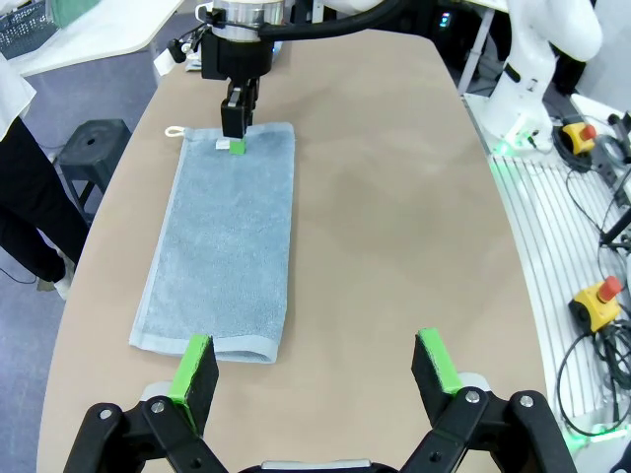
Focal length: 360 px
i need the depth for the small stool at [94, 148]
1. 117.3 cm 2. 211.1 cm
1
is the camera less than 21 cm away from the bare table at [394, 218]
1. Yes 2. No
2
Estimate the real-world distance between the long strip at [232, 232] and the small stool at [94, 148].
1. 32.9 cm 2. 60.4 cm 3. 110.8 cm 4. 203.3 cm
3
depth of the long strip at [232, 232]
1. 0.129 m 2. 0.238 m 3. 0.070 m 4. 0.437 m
4
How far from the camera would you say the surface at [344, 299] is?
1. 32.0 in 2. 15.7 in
2
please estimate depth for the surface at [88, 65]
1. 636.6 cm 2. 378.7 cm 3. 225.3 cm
3
